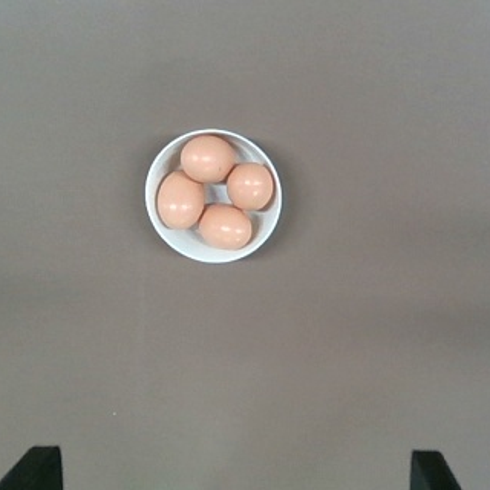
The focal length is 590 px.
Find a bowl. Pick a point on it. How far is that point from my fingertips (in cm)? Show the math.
Where the fingertips would meet: pixel (241, 463), depth ≈ 16.4 cm
Bowl: pixel (182, 241), depth ≈ 54.0 cm
Ahead = object depth - fingertip depth = 54.0 - 16.4 = 37.6 cm
Right of the fingertips ≈ -7.8 cm
Down from the fingertips ≈ -6.5 cm
Total distance = √(ahead² + right² + down²) = √(37.6² + (-7.8)² + (-6.5)²) = 38.9 cm
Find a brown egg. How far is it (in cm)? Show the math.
Location: (224, 225)
Edges: (199, 226), (251, 226)
Apparent span = 251 - 199 = 52 px
True span ≈ 4.6 cm
Depth = focal length × true span / apparent span = 590 × 4.6 / 52 = 52.2 cm
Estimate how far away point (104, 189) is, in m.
0.566
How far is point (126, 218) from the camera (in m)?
0.575
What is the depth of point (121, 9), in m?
0.517
